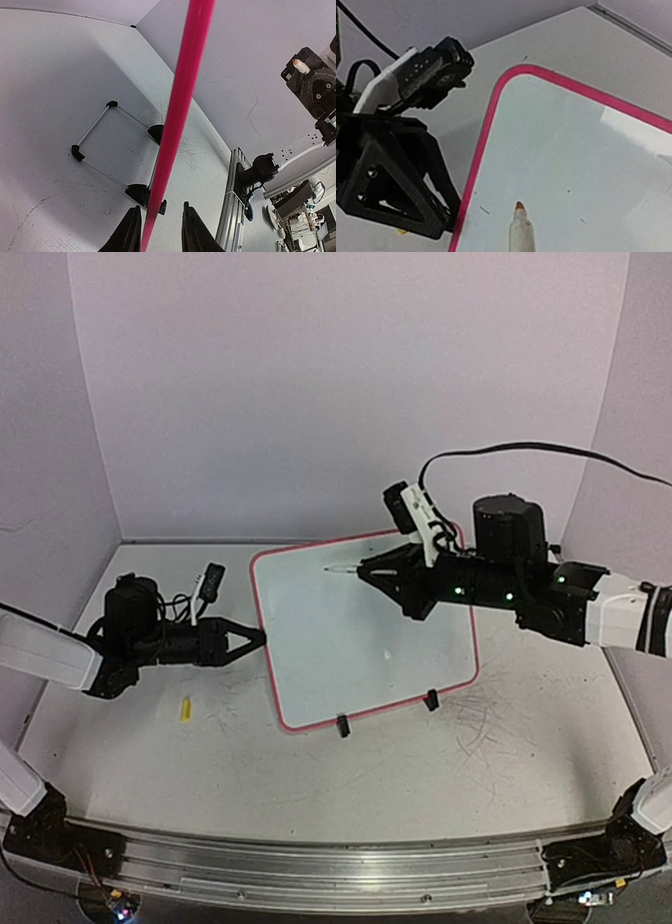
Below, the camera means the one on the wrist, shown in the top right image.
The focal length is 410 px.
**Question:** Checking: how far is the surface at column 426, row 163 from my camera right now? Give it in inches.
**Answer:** about 12.1 inches

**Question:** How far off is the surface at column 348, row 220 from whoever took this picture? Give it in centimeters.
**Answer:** about 49.3 centimeters

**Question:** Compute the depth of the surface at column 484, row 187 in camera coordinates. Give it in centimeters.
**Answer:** about 26.4 centimeters

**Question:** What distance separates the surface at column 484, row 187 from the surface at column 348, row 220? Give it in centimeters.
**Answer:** about 30.8 centimeters

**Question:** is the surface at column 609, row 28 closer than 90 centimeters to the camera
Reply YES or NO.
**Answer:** YES

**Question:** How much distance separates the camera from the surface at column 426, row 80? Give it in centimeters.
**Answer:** about 27.8 centimeters

